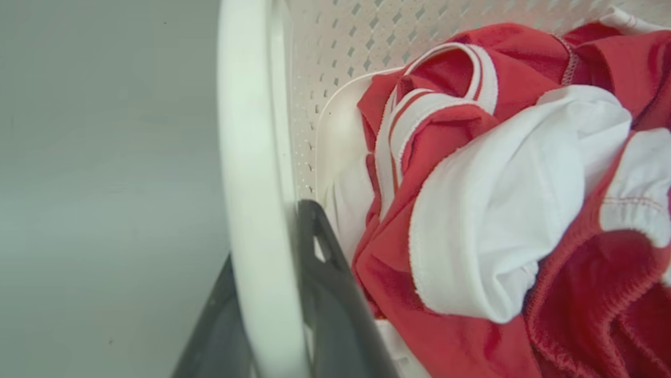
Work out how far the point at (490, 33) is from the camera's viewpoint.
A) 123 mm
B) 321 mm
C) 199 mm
C
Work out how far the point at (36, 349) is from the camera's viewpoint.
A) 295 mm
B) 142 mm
A
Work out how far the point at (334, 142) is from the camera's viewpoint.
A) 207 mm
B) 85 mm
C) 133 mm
A
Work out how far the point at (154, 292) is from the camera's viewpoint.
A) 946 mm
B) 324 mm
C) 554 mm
B
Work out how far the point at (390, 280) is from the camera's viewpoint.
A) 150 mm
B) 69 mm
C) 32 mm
A
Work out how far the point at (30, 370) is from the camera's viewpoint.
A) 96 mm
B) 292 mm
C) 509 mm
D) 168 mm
B
